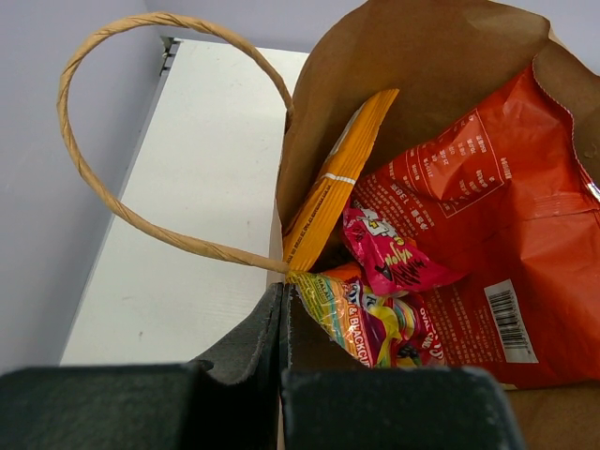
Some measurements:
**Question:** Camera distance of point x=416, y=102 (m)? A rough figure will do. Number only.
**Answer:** 0.27

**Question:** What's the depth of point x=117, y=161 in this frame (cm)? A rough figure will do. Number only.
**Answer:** 51

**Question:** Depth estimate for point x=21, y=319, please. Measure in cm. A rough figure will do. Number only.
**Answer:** 38

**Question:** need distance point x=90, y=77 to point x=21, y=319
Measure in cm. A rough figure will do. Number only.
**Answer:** 29

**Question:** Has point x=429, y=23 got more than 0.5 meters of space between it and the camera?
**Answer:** no

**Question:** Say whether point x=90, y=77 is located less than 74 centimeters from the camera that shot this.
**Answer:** yes

